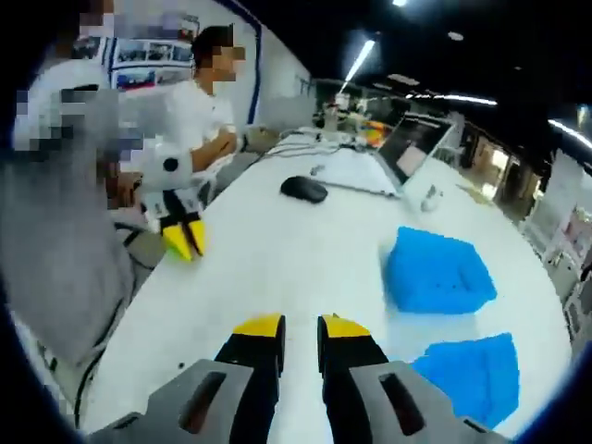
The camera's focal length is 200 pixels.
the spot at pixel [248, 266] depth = 242mm.
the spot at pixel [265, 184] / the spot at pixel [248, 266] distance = 242mm.
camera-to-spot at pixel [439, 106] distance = 3238mm.
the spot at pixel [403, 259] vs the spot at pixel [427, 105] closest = The spot at pixel [403, 259].
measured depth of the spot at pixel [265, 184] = 435mm.
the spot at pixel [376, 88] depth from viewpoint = 3943mm.
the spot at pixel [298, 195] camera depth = 388mm.
